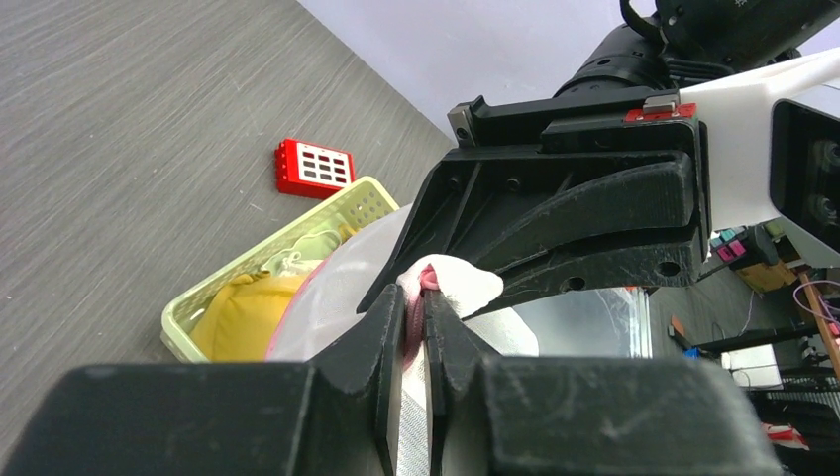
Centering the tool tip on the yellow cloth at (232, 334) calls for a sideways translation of 17.7 centimeters left.
